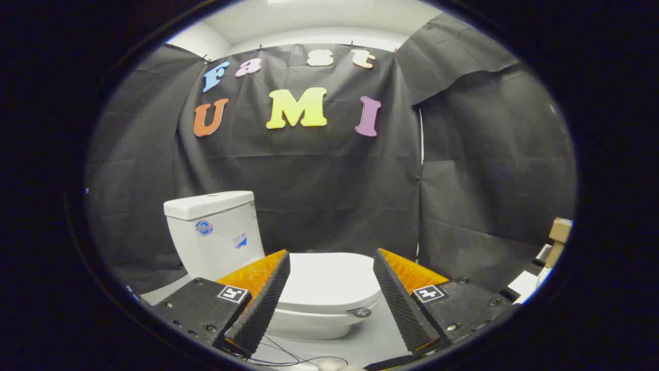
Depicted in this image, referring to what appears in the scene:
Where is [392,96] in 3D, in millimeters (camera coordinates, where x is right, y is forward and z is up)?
(423, 971, 764)

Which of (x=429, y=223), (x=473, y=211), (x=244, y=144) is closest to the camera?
(x=473, y=211)

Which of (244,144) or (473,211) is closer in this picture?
(473,211)

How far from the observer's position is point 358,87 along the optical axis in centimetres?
95.9

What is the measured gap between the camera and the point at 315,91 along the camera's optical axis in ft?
3.11

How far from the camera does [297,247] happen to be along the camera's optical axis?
1172 mm

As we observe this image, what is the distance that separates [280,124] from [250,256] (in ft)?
2.96

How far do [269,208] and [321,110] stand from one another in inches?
33.21

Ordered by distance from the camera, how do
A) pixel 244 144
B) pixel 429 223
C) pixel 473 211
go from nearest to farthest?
pixel 473 211, pixel 429 223, pixel 244 144

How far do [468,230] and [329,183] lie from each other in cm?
89.3

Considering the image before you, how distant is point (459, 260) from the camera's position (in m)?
0.56

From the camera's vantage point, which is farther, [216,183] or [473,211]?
[216,183]

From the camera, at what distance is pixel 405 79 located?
0.89 metres

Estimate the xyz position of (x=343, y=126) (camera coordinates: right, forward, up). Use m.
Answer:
(0.061, 1.010, 0.457)

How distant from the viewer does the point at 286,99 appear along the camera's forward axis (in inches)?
37.39

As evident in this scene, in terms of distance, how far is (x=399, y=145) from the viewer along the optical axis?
3.287ft

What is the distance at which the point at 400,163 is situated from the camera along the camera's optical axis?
1.03 metres

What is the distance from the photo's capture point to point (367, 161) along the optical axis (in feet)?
3.55

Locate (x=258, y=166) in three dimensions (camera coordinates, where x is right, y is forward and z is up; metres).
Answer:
(-0.520, 1.043, 0.170)

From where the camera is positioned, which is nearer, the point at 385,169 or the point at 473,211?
the point at 473,211

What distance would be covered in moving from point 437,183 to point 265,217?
3.808 feet

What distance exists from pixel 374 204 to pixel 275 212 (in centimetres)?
69.7

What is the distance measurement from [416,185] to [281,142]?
0.95 m
